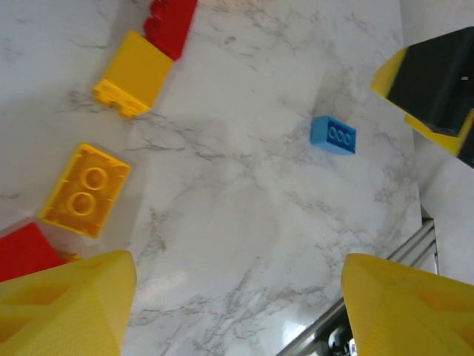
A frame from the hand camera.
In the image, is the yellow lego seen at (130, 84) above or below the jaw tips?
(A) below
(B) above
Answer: B
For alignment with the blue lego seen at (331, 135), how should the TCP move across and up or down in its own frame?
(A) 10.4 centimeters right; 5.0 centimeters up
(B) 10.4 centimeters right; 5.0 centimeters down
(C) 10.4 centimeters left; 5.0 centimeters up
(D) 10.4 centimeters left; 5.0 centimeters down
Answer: B
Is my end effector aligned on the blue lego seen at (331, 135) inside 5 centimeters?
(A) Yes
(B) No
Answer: B
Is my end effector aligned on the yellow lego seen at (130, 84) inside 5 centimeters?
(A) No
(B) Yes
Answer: A
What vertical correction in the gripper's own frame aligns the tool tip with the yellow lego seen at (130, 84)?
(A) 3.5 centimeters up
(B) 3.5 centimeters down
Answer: A
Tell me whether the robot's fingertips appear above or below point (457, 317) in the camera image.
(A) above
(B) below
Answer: A
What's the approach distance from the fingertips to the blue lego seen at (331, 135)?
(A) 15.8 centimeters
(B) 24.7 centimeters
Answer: B
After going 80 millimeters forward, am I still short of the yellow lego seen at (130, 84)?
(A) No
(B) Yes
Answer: B
